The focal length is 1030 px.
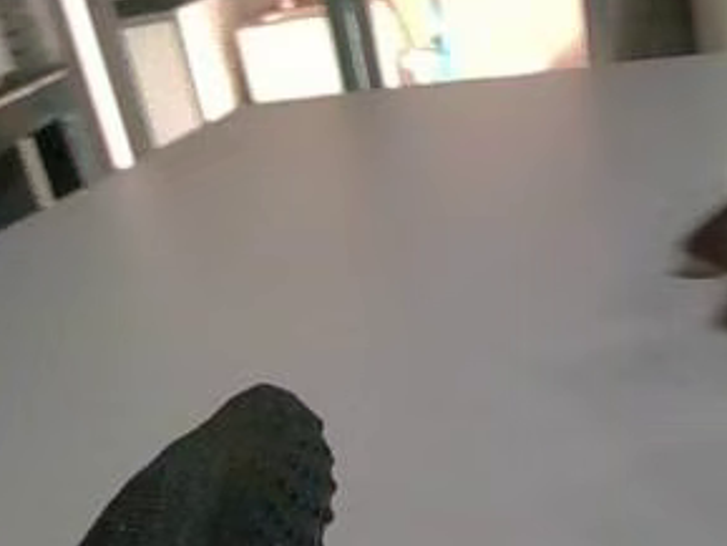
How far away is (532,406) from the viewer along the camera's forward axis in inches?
11.97

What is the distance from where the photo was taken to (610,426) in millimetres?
282

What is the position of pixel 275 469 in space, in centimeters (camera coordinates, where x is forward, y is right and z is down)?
(8.7, -0.7, 1.7)

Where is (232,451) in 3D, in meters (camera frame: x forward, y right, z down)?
(0.086, -0.011, 0.015)

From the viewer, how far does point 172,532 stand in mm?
74

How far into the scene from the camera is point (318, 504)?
0.309 feet

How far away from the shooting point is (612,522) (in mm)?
238

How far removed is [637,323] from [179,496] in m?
0.283

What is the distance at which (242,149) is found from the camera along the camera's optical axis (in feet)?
2.441

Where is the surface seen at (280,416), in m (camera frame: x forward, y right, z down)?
(0.093, -0.007, 0.013)

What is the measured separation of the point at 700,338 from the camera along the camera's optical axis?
31.9 centimetres

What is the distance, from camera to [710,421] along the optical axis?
0.270 meters

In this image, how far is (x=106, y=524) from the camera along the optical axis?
78 millimetres
